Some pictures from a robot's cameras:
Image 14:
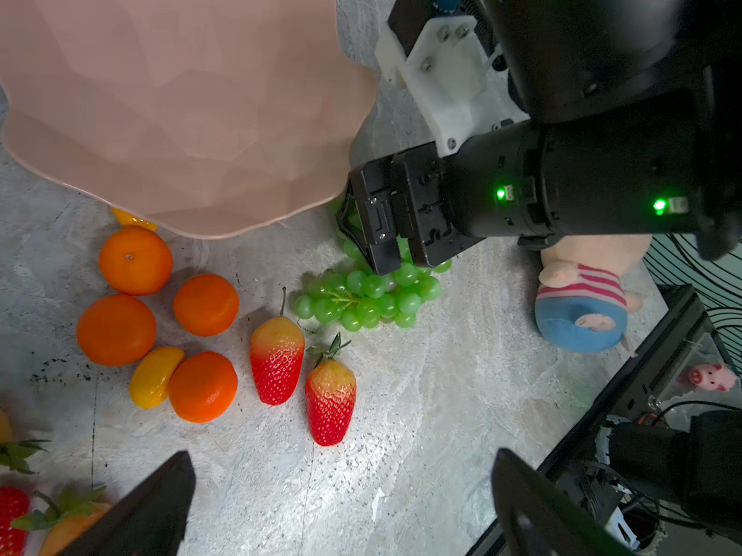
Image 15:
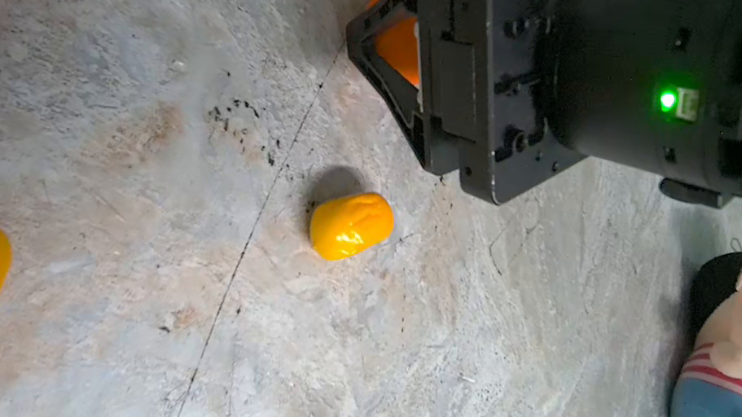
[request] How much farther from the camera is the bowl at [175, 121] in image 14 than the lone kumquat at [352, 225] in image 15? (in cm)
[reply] 3.8 centimeters.
